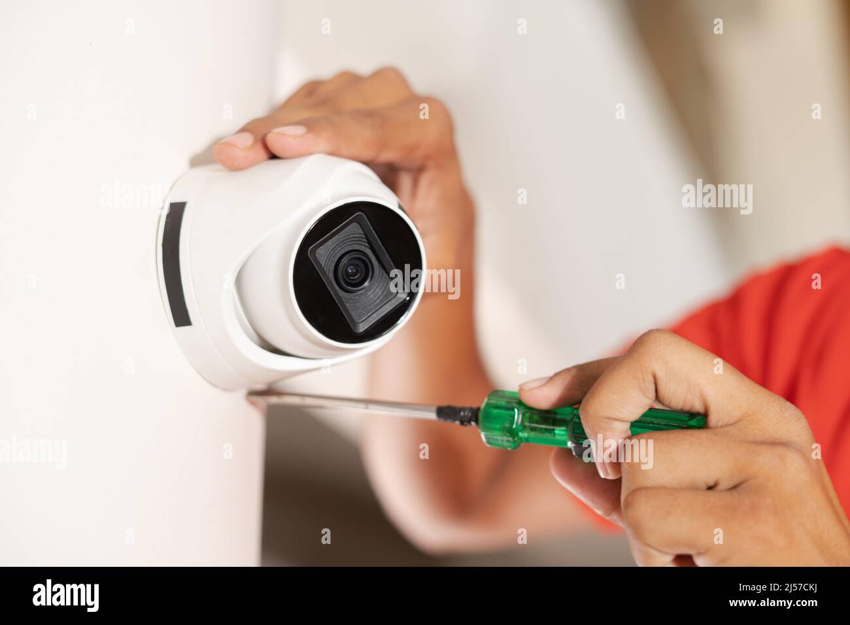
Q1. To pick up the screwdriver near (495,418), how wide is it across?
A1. 2.4 cm.

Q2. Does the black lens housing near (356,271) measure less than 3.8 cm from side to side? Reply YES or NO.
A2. NO.

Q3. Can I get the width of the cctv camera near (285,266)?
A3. 10.7 cm.

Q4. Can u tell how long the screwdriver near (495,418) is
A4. 19.6 cm.

